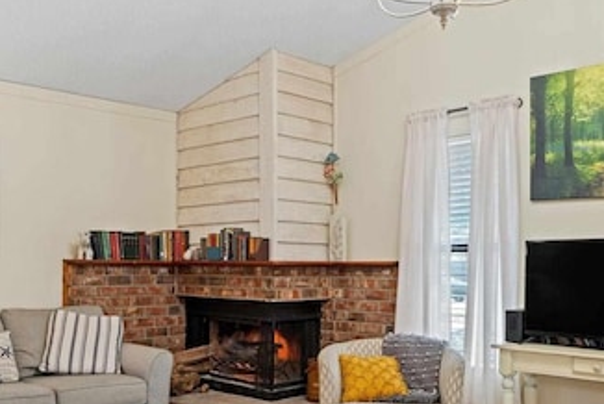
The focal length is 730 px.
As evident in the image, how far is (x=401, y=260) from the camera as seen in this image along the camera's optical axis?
5.12 m

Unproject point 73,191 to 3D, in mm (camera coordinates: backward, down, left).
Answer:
(-5484, -75, 1728)

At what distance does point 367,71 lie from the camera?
223 inches

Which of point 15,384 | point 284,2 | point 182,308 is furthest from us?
point 182,308

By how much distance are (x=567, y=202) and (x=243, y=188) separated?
2311 mm

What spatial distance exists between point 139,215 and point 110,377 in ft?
5.69

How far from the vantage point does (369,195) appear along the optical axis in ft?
18.1

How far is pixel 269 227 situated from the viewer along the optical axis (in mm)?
5336

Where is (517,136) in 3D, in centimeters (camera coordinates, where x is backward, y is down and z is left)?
(-475, -40, -135)

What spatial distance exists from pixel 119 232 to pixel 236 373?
1.42 metres

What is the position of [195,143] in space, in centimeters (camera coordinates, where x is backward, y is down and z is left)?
(-606, -47, 88)

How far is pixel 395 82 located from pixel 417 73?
197 mm

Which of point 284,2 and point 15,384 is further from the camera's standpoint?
point 284,2

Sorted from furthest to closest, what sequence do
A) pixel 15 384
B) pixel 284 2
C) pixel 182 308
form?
pixel 182 308 > pixel 284 2 > pixel 15 384

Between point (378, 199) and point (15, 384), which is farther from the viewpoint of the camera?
point (378, 199)

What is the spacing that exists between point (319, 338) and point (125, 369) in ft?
5.20

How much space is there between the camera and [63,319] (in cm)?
475

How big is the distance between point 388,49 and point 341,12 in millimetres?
538

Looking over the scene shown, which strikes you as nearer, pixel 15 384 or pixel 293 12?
pixel 15 384

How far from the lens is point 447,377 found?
437 centimetres

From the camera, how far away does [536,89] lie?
472cm

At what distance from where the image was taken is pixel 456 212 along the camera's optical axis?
16.5 ft

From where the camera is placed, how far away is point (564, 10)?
467 cm
